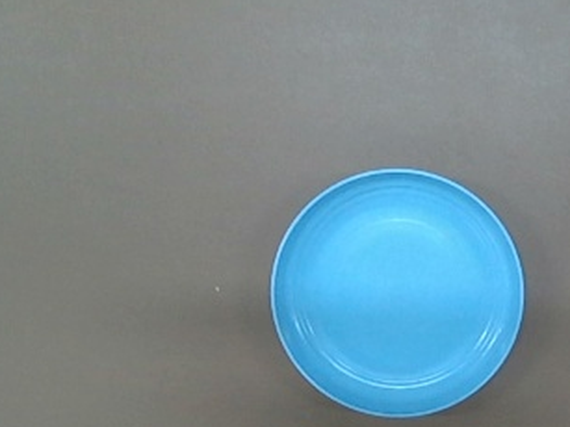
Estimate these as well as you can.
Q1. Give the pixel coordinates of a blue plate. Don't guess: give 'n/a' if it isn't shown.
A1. (398, 296)

